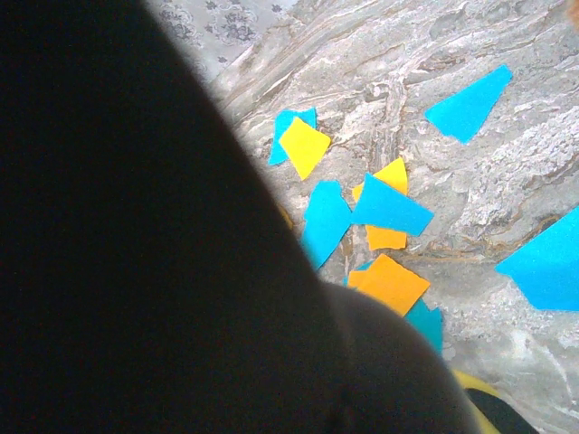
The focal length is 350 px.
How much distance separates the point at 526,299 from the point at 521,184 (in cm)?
7.6

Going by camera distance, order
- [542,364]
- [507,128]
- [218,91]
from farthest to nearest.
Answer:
[218,91] → [507,128] → [542,364]

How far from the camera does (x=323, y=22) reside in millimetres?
423

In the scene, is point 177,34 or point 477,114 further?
point 177,34

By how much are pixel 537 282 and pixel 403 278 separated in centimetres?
8.8

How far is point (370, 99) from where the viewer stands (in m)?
0.344

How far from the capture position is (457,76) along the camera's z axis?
0.948 ft

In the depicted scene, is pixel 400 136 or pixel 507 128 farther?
pixel 400 136

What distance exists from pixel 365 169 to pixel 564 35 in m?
0.169

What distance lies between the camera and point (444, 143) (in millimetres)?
282

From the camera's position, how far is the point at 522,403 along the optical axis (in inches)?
8.17

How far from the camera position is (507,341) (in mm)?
220

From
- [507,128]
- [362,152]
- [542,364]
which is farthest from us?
[362,152]

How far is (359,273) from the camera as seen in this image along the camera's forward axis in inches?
11.89

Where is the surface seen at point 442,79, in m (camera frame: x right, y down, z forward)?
(0.129, -0.117, 0.297)

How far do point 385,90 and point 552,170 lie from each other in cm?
16.1

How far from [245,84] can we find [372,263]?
338 mm

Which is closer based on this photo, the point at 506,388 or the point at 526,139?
the point at 506,388

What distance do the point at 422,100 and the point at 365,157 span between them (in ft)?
0.225

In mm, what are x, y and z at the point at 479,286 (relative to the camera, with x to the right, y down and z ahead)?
(128, 47, 239)

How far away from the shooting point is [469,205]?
0.843ft

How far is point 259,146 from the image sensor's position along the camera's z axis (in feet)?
1.462

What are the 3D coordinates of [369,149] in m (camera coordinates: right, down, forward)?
(0.074, -0.063, 0.330)
